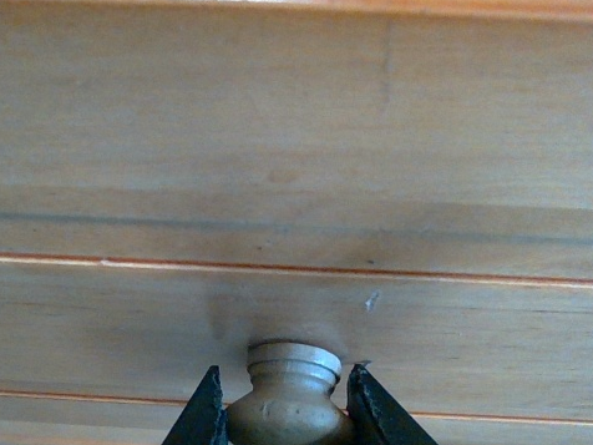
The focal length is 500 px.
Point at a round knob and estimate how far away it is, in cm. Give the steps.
Position in the image: (287, 425)
Edge pixels: (231, 405), (334, 405)
Apparent size = 334 - 231 = 103 px
True size ≈ 1.8 cm
Depth = focal length · true size / apparent size = 500 · 1.8 / 103 = 8.7 cm
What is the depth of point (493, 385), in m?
0.106
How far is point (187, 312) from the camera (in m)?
0.087
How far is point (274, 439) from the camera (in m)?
0.084
